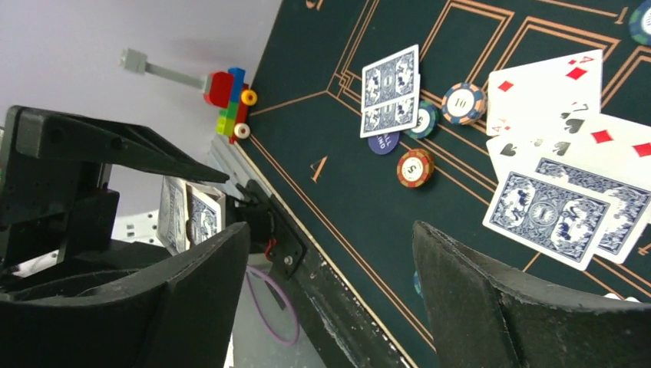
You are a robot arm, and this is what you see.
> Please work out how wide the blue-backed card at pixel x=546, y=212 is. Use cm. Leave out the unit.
6.2
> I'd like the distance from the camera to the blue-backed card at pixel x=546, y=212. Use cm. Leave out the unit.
28.5
